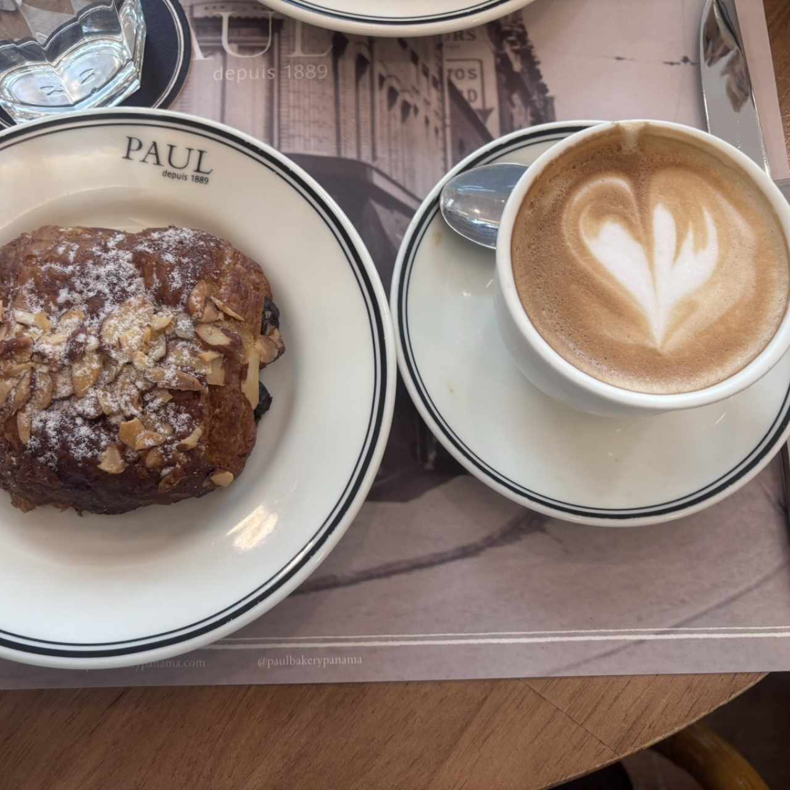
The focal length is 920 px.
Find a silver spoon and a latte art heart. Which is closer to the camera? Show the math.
Silver spoon: pixel (479, 200), depth ≈ 34.5 cm
Latte art heart: pixel (656, 263), depth ≈ 30.8 cm
Compare the depths: 30.8 < 34.5
Closer: latte art heart
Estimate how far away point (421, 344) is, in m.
0.339
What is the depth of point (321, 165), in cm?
38.8
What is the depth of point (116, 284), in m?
0.312
